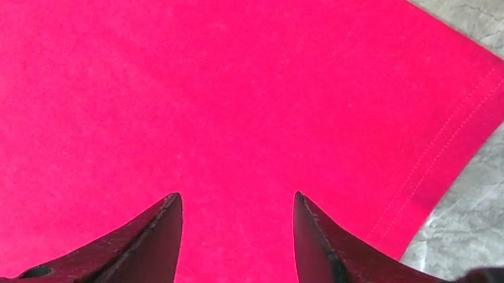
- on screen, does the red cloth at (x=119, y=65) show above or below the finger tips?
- above
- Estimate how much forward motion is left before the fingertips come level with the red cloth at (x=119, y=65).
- 12.3 centimeters
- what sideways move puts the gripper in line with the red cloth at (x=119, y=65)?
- 8.1 centimeters left
